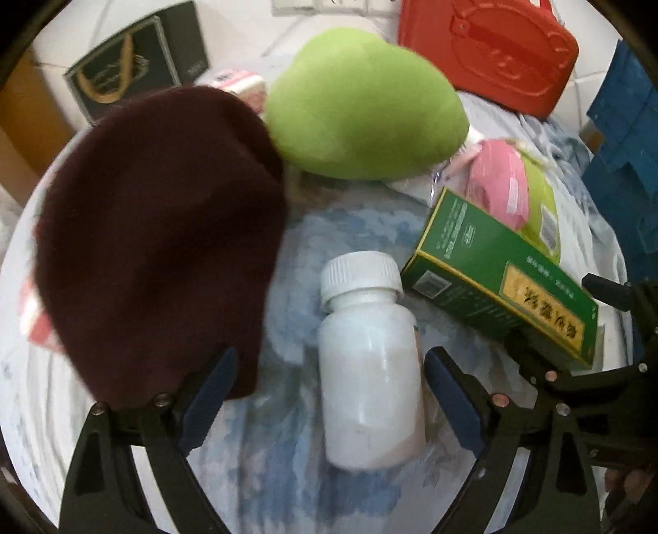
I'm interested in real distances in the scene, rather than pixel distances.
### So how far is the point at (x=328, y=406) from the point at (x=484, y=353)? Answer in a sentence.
They're about 12.1 centimeters apart.

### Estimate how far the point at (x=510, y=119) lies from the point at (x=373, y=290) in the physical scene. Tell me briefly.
Estimated: 40.0 centimeters.

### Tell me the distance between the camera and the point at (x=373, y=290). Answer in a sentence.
The point at (x=373, y=290) sits about 11.4 centimeters away.

